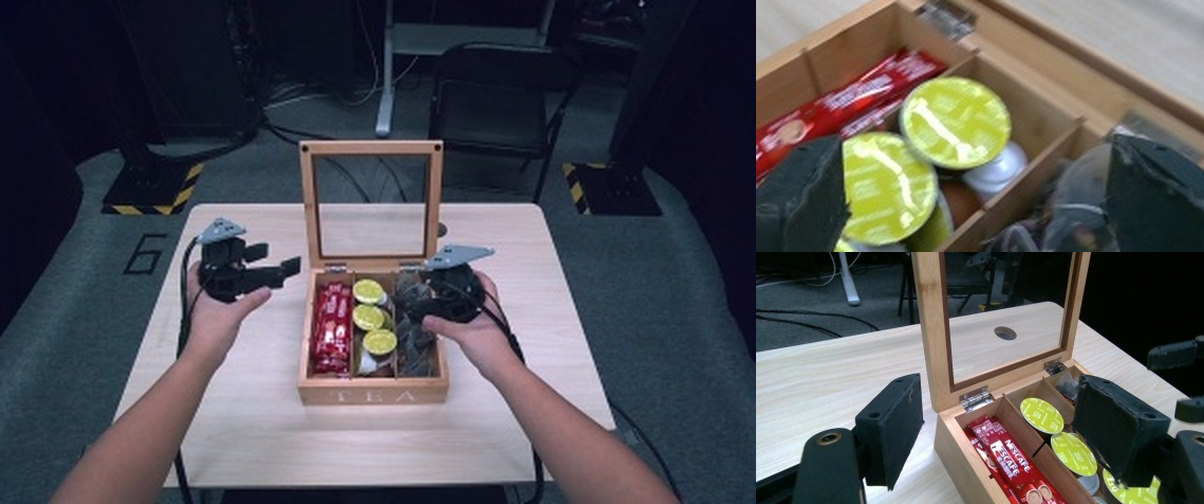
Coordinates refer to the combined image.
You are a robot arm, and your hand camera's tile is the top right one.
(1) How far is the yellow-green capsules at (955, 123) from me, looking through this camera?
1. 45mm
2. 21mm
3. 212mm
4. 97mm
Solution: 3
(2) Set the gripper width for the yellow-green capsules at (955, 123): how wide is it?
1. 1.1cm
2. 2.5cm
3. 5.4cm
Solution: 3
